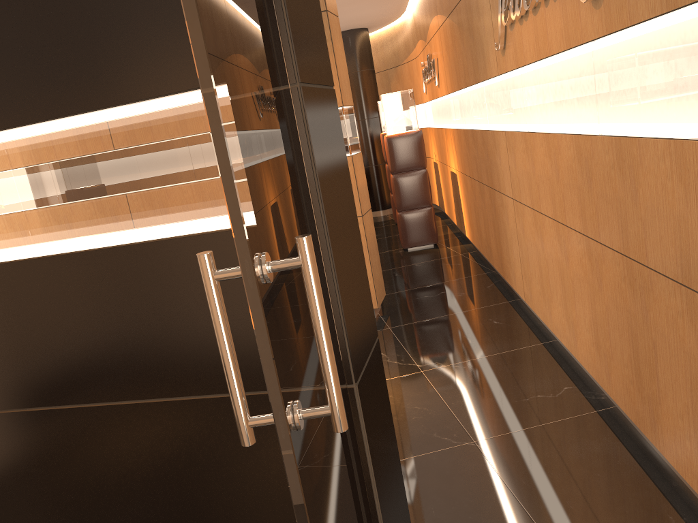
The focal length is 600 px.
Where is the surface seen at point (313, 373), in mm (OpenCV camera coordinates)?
(-70, 224, 1206)

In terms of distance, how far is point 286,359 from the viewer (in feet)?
3.13

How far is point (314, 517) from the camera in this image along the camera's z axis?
0.97 metres

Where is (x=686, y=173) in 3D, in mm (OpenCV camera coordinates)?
(1109, -288, 1989)

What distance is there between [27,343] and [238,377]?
141 cm

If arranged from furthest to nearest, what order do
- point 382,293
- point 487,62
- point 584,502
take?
point 382,293, point 487,62, point 584,502

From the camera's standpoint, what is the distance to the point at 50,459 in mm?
2120

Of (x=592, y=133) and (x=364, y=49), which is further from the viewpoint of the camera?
(x=364, y=49)

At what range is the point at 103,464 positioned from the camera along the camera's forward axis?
2.07m

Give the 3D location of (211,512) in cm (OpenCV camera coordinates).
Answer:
(-46, 84, 203)

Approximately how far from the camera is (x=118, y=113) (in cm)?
175

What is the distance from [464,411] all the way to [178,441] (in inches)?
75.8

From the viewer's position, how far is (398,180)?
7.64 meters

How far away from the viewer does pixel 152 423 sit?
1.99 metres

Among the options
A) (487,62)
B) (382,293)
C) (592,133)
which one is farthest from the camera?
(382,293)

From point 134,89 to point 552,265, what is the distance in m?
2.87

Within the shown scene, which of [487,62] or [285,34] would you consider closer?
[285,34]

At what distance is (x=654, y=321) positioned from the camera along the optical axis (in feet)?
7.95

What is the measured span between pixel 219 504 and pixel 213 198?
1.03 m

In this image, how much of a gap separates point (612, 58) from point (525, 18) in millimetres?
1243

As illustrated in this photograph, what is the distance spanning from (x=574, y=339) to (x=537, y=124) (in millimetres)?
1307

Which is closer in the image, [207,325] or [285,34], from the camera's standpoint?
[285,34]

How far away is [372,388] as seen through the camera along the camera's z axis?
6.54 ft
